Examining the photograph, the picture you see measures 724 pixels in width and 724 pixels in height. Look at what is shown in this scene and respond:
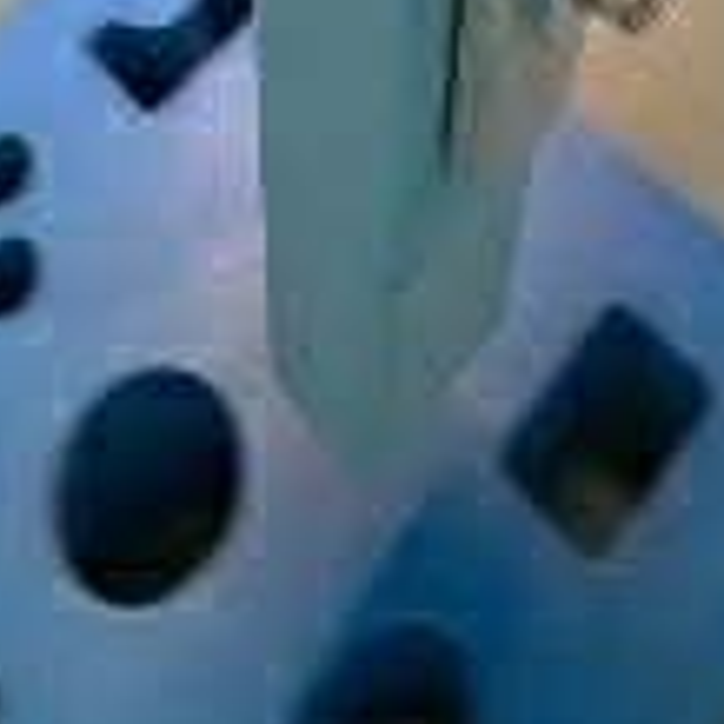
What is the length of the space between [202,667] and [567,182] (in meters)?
0.120

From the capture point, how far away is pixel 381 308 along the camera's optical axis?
0.524 ft

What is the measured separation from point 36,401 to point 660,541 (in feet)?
0.455

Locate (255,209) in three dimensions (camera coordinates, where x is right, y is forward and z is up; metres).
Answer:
(-0.026, 0.255, 0.028)

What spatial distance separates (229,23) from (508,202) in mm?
167

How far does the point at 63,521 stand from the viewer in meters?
0.234

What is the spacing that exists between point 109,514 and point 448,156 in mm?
140

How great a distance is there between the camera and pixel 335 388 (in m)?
0.182

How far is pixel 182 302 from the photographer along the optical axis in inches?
9.69

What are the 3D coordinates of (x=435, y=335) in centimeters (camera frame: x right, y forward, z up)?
(1.3, 18.0, 0.4)

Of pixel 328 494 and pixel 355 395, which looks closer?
pixel 355 395

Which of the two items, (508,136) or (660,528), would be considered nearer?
(508,136)

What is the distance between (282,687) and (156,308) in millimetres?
76

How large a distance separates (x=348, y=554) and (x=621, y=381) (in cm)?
8.0

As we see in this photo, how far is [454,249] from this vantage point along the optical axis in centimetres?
16.7

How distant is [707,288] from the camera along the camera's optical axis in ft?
0.776

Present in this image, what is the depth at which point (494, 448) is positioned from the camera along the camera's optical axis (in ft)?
0.739

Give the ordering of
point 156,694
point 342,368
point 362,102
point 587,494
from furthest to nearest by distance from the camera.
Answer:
point 587,494
point 156,694
point 342,368
point 362,102

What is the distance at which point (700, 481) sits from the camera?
21.9 cm

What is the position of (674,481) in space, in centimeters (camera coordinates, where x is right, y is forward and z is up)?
(6.5, 21.9, -1.8)

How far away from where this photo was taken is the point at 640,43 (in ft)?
1.091

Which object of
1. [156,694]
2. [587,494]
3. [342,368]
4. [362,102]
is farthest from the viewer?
[587,494]

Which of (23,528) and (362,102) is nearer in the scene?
(362,102)
